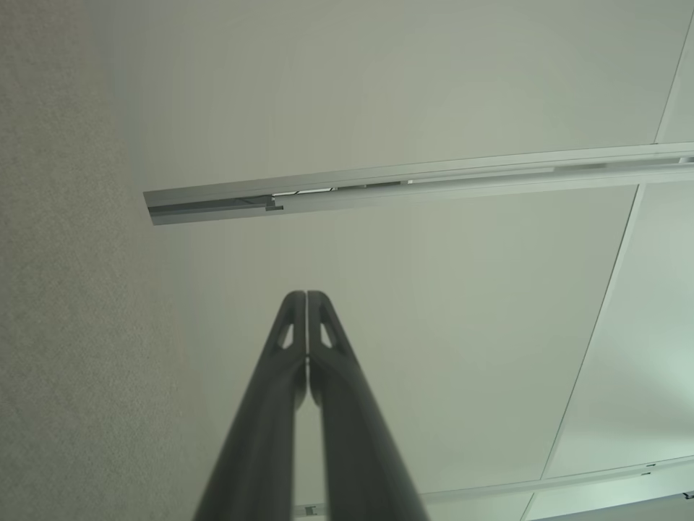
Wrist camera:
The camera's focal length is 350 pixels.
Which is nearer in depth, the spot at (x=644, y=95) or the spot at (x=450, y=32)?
the spot at (x=450, y=32)
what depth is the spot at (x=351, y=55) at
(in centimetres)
60.4 cm
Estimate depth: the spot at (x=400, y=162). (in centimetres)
69.6 cm
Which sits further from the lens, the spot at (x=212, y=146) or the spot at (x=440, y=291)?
the spot at (x=440, y=291)
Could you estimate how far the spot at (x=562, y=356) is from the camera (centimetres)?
97.1 cm
